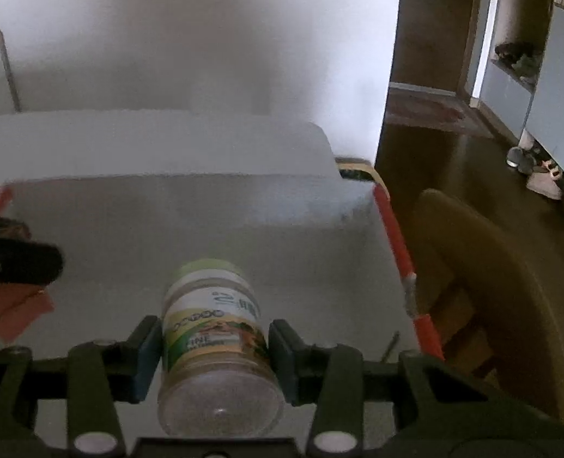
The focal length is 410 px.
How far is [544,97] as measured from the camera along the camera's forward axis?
176.1cm

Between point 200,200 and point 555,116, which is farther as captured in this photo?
point 555,116

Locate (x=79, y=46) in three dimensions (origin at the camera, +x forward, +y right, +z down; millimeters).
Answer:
(1033, -596, -567)

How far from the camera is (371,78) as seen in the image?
1149 millimetres

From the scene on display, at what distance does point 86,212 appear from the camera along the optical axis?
0.865 feet

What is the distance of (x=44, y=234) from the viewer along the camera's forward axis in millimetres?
270

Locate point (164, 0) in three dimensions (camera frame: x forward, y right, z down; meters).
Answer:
(0.971, -0.304, -0.643)

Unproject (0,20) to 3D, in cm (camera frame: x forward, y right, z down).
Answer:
(92.9, -86.0, -67.9)

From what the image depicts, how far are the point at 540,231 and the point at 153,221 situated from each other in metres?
1.849

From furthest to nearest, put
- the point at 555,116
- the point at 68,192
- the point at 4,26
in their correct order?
the point at 555,116 > the point at 4,26 > the point at 68,192

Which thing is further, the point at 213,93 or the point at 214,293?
the point at 213,93

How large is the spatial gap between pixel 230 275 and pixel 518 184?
2.162 metres

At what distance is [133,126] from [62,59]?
2.674ft

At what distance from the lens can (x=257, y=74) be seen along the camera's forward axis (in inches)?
44.82

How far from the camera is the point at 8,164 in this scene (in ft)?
1.433

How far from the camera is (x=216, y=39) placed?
1060mm

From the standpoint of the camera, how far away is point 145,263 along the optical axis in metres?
0.297

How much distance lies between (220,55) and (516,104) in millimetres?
1878

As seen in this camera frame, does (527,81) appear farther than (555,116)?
Yes

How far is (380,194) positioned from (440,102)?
8.504 feet

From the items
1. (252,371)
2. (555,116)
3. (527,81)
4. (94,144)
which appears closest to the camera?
(252,371)

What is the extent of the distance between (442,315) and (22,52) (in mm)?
1334

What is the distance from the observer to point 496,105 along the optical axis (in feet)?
7.522
